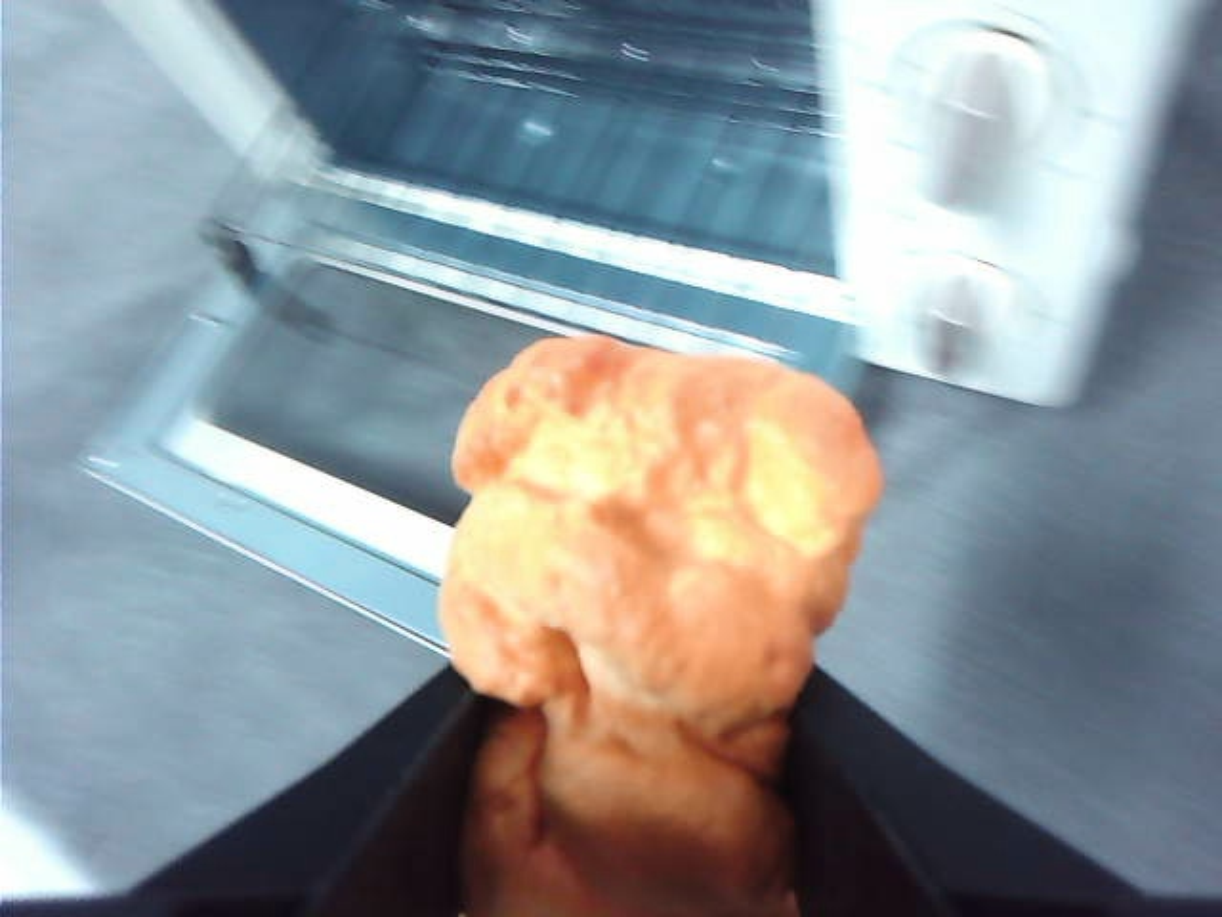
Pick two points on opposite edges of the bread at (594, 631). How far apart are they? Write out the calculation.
True size ≈ 4.2 cm
Endpoints: (441, 618), (812, 651)
Size in the image = sqrt((812 - 441)^2 + (651 - 618)^2) = 372 px
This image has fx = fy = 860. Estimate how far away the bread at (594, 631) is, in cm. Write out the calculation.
Depth = focal length * true size / size in the image = 860 * 4.2 / 372 = 9.7 cm
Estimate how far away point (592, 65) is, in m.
0.416
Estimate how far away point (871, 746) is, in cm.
8.9
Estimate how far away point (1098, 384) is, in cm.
31.8
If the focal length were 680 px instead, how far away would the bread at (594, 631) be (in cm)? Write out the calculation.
Depth = focal length * true size / size in the image = 680 * 4.2 / 372 = 7.7 cm
